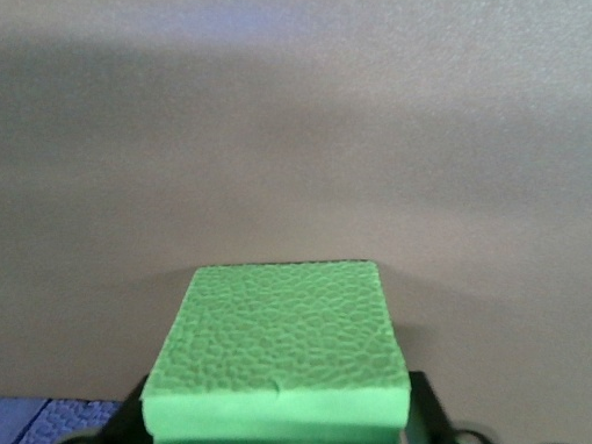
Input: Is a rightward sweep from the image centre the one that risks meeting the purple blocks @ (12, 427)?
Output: no
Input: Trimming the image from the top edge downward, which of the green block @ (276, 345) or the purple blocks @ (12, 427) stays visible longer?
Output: the purple blocks
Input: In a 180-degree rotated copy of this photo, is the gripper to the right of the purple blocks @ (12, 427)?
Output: no
